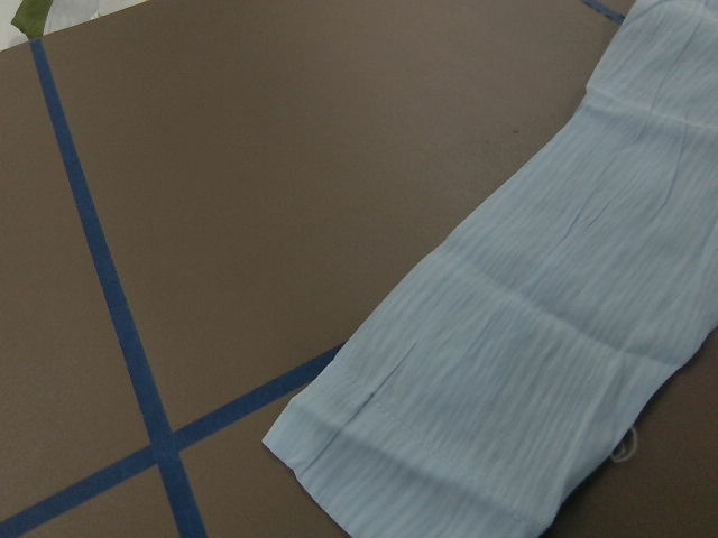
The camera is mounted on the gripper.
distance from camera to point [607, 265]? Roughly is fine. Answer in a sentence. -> That's 10 inches.
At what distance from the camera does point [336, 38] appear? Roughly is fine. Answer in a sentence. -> I'd say 16 inches.
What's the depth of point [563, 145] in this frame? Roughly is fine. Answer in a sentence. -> The camera is 13 inches from point [563, 145].
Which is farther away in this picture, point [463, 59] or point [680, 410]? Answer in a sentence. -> Point [463, 59] is more distant.
